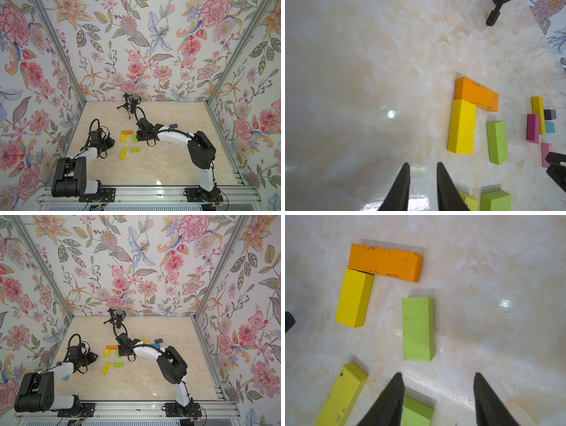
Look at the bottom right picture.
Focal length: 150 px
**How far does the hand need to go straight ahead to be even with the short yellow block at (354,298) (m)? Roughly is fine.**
roughly 0.08 m

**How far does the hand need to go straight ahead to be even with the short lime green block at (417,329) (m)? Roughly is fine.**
roughly 0.05 m

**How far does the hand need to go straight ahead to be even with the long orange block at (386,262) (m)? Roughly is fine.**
roughly 0.09 m

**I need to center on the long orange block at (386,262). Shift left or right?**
left

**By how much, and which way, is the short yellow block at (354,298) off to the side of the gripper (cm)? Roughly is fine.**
10 cm left

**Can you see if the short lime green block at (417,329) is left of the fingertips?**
yes

